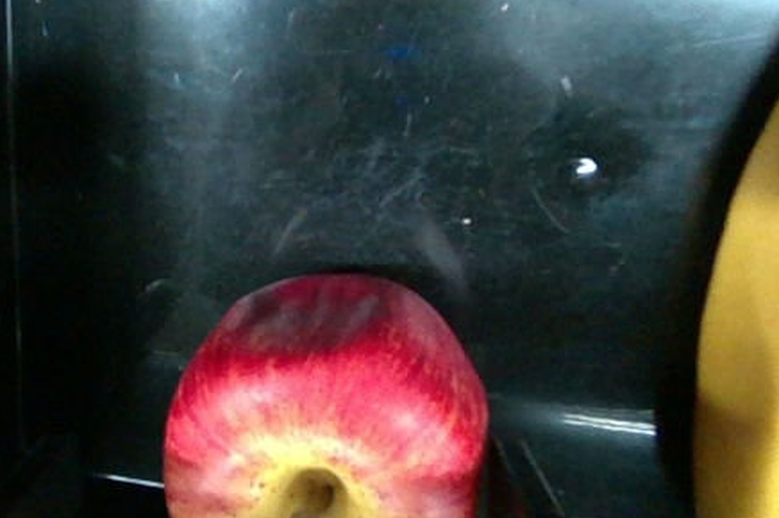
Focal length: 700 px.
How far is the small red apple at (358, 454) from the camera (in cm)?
13.3
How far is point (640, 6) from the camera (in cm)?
15.6
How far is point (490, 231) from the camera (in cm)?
17.4
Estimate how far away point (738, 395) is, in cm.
14.9
